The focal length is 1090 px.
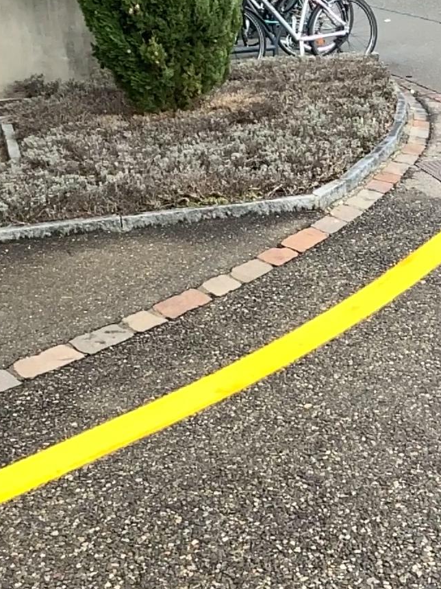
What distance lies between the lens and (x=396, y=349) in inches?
144

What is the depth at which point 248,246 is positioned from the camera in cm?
462

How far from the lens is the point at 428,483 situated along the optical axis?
286 cm

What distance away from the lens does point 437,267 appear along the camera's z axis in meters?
4.30

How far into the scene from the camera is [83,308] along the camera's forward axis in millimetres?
4121

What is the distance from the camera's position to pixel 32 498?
293cm

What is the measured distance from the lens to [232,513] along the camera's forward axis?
9.20 feet

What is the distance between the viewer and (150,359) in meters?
3.71

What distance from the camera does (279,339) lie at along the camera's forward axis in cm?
378
